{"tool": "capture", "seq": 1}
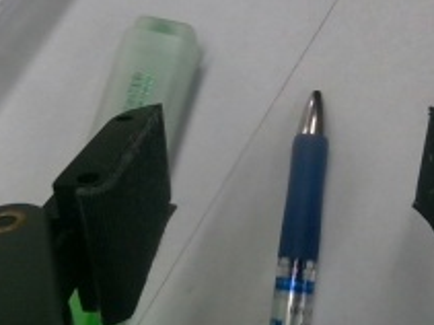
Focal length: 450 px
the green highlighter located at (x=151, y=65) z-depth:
14.3 centimeters
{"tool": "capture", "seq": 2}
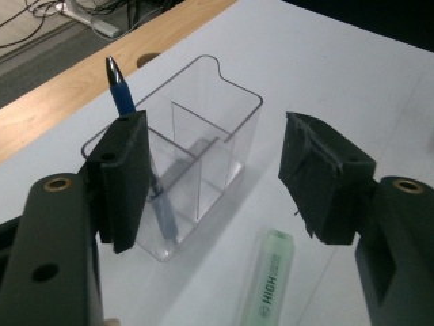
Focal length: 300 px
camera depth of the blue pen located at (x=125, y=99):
17.4 centimeters
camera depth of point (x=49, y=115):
34.7 centimeters
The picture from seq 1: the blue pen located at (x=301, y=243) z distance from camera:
12.7 centimeters
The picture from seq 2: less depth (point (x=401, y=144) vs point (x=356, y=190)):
point (x=356, y=190)
